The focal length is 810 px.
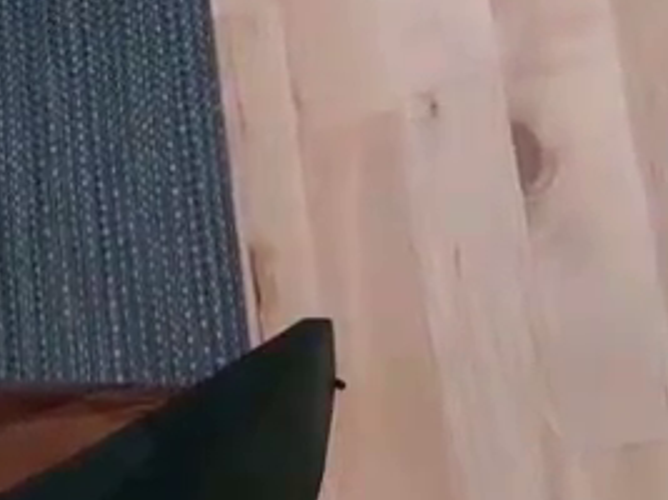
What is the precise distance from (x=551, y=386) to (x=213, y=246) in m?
0.150

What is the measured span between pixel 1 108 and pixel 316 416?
1.134ft

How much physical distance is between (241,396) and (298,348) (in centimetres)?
1.5

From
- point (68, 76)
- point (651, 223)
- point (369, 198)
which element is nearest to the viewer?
point (651, 223)

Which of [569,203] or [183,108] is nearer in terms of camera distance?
[569,203]

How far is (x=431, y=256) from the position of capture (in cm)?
31.3

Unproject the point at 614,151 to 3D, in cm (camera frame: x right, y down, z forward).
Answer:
(10.4, -3.7, 28.9)

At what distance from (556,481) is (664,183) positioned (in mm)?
115

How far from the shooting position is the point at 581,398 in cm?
28.8

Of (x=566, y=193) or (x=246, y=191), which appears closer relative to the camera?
(x=566, y=193)

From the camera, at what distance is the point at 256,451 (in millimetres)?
77

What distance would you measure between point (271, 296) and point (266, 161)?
0.056m

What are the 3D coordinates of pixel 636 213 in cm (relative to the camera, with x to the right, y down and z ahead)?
(11.1, -1.3, 28.5)

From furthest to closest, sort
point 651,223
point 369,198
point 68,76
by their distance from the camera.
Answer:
point 68,76, point 369,198, point 651,223

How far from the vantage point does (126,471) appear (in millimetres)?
68

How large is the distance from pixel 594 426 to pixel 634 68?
0.133m

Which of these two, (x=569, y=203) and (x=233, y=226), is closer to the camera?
(x=569, y=203)

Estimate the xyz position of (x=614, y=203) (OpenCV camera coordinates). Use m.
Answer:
(0.103, -0.017, 0.288)

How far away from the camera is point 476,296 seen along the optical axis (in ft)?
1.001

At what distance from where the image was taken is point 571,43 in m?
0.298

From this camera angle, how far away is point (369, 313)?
321 mm

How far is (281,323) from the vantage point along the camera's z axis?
33.5 centimetres

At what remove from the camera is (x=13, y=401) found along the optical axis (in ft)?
0.741
